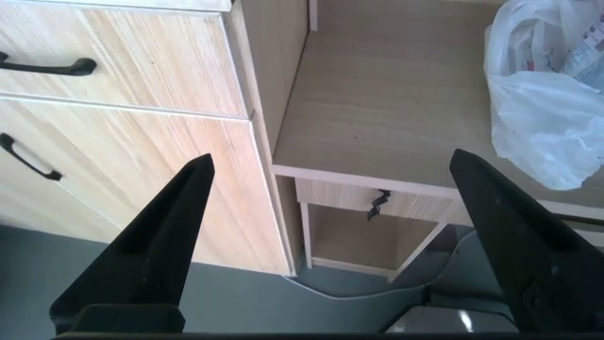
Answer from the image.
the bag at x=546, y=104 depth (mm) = 391
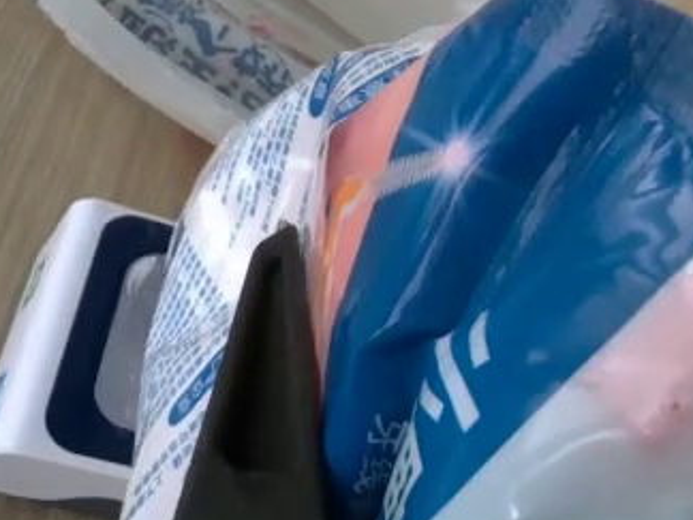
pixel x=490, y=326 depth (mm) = 79
